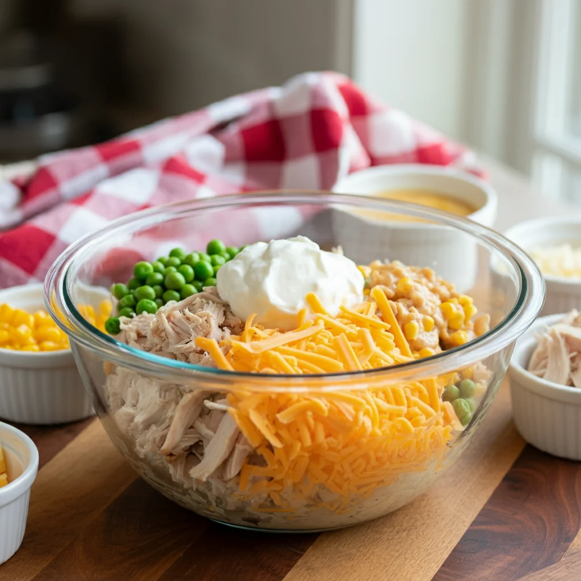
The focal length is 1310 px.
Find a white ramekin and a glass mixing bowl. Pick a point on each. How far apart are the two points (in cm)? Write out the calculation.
White ramekin: pixel (416, 235), depth: about 76.2 cm
Glass mixing bowl: pixel (316, 446), depth: about 56.6 cm
Offset across the image: about 11.7 cm
Depth offset = 76.2 - 56.6 = 19.6 cm
Distance = sqrt(offset across the image^2 + depth offset^2) = sqrt(11.7^2 + 19.6^2) = 22.8 cm
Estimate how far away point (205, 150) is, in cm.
95.1
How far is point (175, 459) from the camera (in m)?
0.597
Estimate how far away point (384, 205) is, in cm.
74.1
